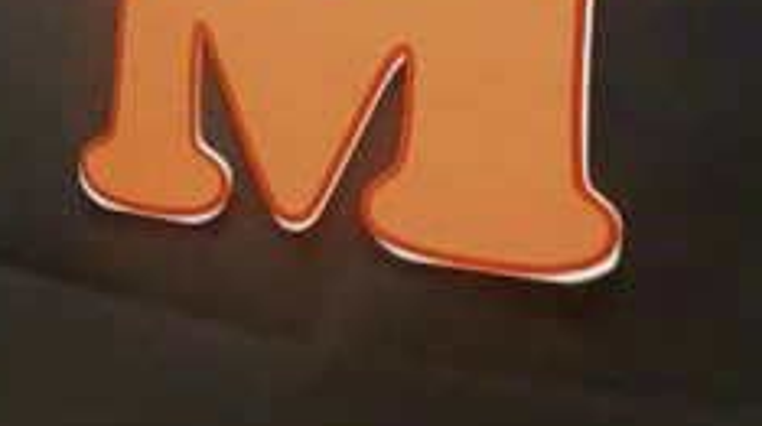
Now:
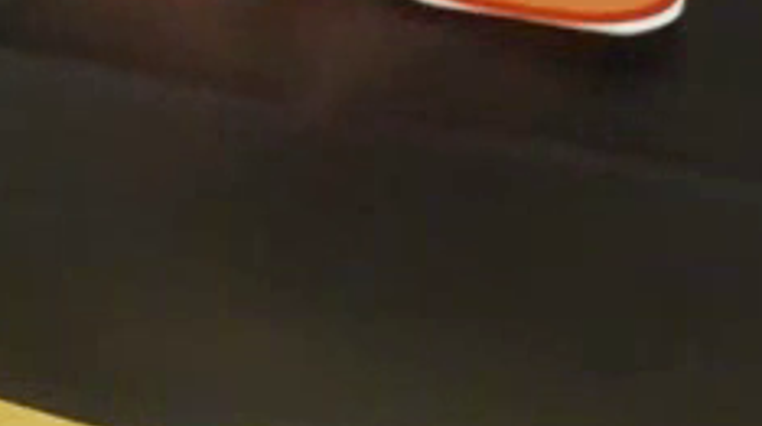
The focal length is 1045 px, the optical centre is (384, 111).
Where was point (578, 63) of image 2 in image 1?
[540, 305]
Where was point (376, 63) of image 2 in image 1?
[374, 307]
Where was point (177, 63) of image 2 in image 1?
[216, 304]
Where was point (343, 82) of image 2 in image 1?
[349, 324]
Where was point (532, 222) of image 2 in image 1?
out of view
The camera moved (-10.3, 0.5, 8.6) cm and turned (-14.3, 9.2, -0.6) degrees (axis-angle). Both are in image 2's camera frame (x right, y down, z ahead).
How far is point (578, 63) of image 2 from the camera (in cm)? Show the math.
Same point in image 1: (540, 305)
Lens distortion: too large to triangulate
Depth by eye ≈ 50.2 cm
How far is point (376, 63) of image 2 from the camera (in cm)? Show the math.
Same point in image 1: (374, 307)
Lens distortion: too large to triangulate
Depth by eye ≈ 52.7 cm
